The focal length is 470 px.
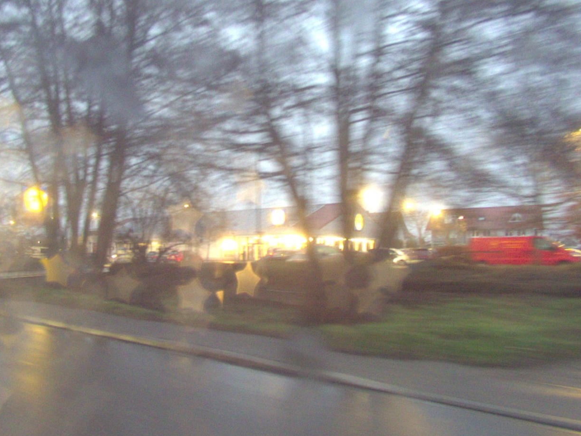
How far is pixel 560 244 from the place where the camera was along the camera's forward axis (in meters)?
24.6

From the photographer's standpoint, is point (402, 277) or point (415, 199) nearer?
point (415, 199)

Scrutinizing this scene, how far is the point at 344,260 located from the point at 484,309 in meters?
3.11

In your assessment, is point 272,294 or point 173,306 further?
point 173,306

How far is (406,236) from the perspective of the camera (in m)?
11.3

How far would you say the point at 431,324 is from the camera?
8555mm

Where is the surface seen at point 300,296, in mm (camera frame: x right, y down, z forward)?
(259, 2338, 14651)

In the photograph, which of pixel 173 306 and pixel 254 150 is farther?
pixel 173 306

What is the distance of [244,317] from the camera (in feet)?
46.1

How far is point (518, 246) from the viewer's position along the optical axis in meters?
25.4

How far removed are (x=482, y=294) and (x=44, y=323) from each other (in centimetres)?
1026

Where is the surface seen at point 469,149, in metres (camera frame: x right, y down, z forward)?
(2.52, -0.94, 7.26)

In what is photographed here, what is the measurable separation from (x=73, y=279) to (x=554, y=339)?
1493 cm

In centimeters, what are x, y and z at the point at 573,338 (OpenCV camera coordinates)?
(408, 173, 750)

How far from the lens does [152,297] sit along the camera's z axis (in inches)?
769

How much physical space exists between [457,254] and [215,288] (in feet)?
31.0

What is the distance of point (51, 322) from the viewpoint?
381 inches

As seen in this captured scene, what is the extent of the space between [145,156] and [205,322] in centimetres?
668

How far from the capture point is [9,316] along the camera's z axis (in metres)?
11.0

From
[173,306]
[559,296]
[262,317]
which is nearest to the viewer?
[559,296]

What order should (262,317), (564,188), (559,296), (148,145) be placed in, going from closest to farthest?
1. (148,145)
2. (564,188)
3. (559,296)
4. (262,317)

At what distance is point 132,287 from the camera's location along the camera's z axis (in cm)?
2156

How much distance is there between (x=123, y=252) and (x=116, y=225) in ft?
31.6
